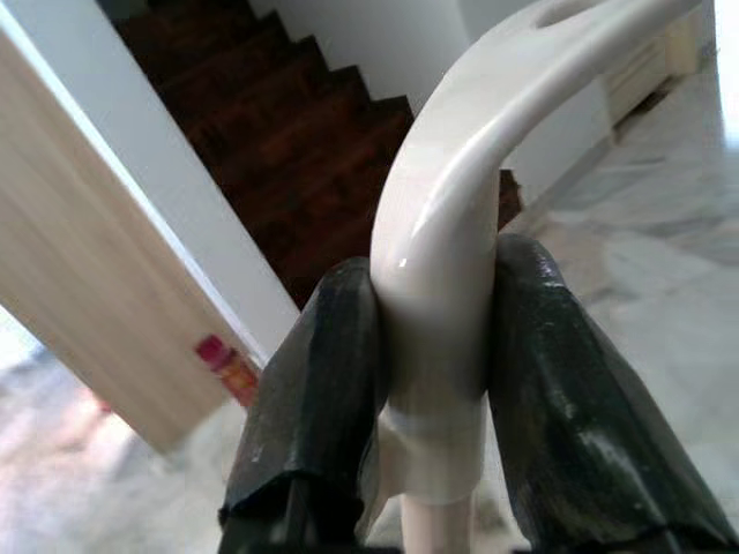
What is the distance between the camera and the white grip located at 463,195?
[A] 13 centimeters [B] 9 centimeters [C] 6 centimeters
[C]
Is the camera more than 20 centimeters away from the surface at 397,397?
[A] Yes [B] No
[B]
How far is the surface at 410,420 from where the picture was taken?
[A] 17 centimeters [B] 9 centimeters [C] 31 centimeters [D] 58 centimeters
[B]
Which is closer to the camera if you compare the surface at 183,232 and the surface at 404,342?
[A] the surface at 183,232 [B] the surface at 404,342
[B]
